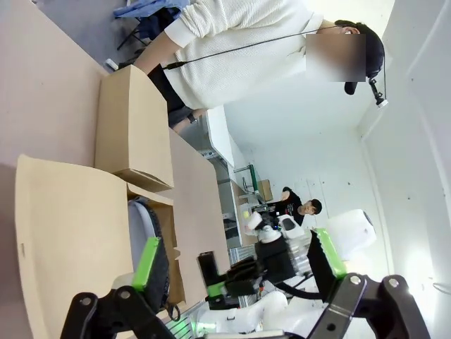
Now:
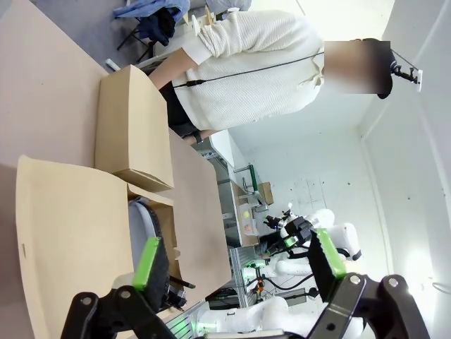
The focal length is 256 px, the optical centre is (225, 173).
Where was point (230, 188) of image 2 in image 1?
[230, 187]
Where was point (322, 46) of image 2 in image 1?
moved
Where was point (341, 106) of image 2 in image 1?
[341, 107]
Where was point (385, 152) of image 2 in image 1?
[385, 152]
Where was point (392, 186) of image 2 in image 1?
[392, 186]
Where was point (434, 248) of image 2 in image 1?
[434, 248]
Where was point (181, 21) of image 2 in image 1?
hidden
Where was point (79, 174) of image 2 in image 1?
[79, 174]
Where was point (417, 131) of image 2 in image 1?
[417, 131]
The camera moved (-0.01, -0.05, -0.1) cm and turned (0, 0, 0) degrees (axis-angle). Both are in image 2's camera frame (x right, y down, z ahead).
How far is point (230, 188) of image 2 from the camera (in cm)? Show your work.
In image 1: (230, 187)
Lens distortion: small
With the camera's turn undone = (230, 187) rotated by (0, 0, 0) degrees = (230, 187)
Parallax in y = 187 − 188 = -1 px, too small to triangulate
Depth by eye ≈ 235.7 cm
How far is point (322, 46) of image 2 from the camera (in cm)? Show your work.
In image 1: it moved, so can't triangulate
Depth by eye ≈ 74.6 cm
